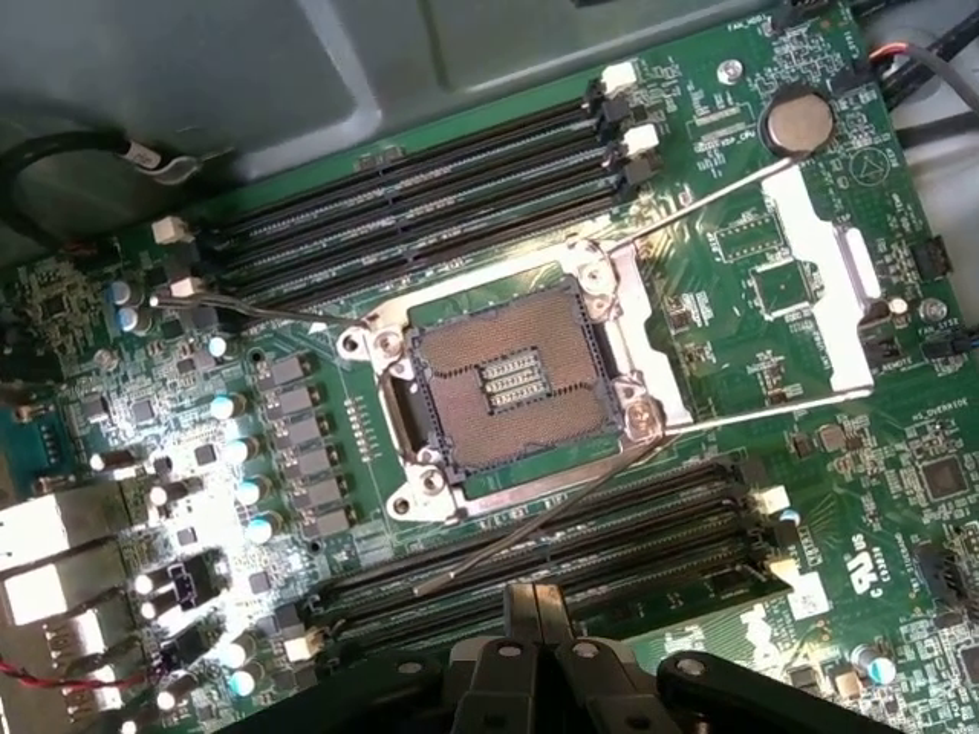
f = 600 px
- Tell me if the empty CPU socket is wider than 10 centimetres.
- no
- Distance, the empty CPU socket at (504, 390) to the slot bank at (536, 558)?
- 5.5 centimetres
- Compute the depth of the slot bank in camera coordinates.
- 19.2 centimetres
